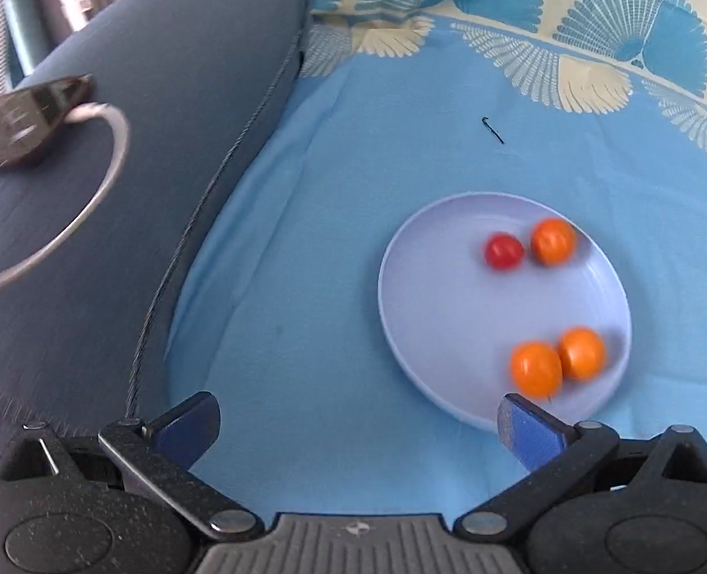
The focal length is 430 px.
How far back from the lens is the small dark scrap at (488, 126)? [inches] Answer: 16
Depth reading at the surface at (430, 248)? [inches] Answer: 13
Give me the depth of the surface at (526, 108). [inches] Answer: 17
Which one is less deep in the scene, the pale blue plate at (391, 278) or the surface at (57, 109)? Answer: surface at (57, 109)
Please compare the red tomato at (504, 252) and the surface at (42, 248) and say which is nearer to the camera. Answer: surface at (42, 248)
